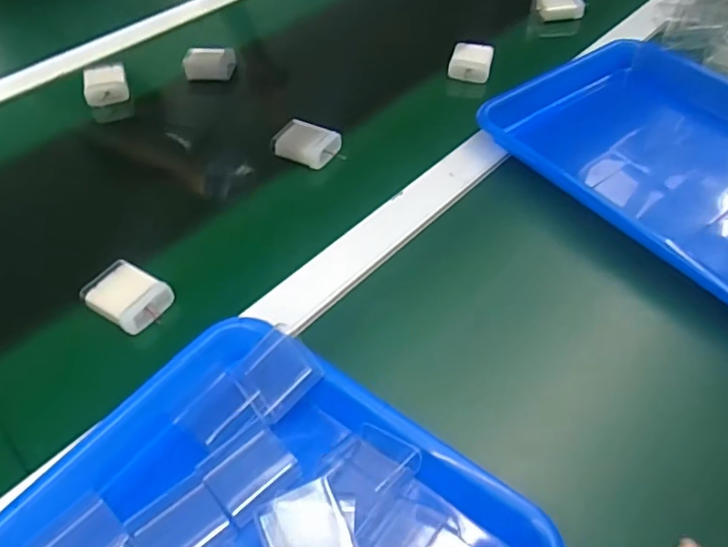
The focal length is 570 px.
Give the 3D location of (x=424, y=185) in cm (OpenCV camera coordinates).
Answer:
(5.3, -7.7, 49.5)

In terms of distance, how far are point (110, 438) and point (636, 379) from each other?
435 millimetres

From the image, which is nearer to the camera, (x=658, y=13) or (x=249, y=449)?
(x=249, y=449)

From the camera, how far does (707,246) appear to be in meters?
0.624

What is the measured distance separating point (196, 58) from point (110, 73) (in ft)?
0.302

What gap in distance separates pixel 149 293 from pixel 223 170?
751mm

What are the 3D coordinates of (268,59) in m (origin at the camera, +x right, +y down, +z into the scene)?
(-0.186, -0.415, 1.099)

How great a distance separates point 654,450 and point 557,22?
497mm

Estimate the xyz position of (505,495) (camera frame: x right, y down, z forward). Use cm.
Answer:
(7.6, 12.0, 30.7)

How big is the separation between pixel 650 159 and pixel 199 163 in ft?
2.555

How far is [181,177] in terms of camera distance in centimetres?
108.4

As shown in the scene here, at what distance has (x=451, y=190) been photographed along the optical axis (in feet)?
1.609

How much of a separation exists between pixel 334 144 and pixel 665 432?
390 mm

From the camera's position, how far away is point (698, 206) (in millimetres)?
621

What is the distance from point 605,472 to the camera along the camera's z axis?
0.547m

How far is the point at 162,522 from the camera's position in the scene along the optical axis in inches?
12.23

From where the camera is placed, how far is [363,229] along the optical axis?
46.1cm

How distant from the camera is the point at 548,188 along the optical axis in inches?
20.28

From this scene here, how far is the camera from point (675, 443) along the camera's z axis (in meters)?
0.489

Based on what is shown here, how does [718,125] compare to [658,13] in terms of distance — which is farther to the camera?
[658,13]

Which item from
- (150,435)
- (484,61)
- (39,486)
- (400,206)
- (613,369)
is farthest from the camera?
(484,61)

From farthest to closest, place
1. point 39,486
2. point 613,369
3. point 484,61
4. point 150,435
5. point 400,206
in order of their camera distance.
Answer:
point 484,61
point 613,369
point 400,206
point 150,435
point 39,486

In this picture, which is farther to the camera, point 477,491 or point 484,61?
point 484,61
